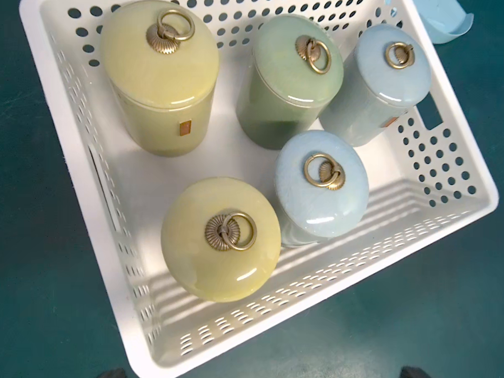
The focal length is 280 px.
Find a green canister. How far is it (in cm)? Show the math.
Position in the image: (293, 78)
Opposite edges: (247, 71), (333, 97)
Size in pixels = sqrt((333 - 247)^2 + (97 - 71)^2) = 90 px
Real size ≈ 7.4 cm
Depth = focal length * real size / size in pixels = 280 * 7.4 / 90 = 23.0 cm
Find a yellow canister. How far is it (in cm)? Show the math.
Position in the image: (160, 59)
Opposite edges: (116, 94), (218, 55)
Size in pixels = sqrt((218 - 116)^2 + (94 - 55)^2) = 109 px
Real size ≈ 7.4 cm
Depth = focal length * real size / size in pixels = 280 * 7.4 / 109 = 19.0 cm
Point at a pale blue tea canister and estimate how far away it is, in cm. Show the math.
Position in the image: (318, 203)
Opposite edges: (304, 132), (332, 238)
Size in pixels = sqrt((332 - 304)^2 + (238 - 132)^2) = 110 px
Real size ≈ 7.6 cm
Depth = focal length * real size / size in pixels = 280 * 7.6 / 110 = 19.3 cm
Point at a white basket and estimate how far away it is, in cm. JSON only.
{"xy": [177, 329], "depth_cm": 23.7}
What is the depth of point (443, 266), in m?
0.334
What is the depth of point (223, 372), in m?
0.248
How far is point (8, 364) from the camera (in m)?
0.208
